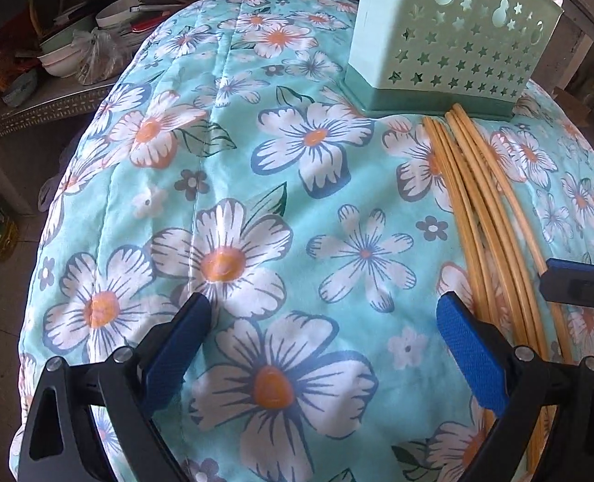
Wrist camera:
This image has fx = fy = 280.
Q1. Given pixel (492,223) and pixel (170,423), return the one farther from the camera. Answer in JSON.
A1. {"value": "pixel (492,223)"}

Q2. Identify the one closer to the camera: pixel (487,432) or pixel (522,260). Answer in JSON.
A2. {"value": "pixel (487,432)"}

Q3. distance camera pixel (369,61)
Answer in millimeters. Answer in JSON.
A3. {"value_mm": 159}

Q4. From where this photo was taken, how far away is pixel (192,131) (millimeters)? Answer in JSON.
A4. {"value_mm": 145}

Q5. depth from camera for pixel (448,225)
Answer in millimeters. Answer in JSON.
A5. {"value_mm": 140}

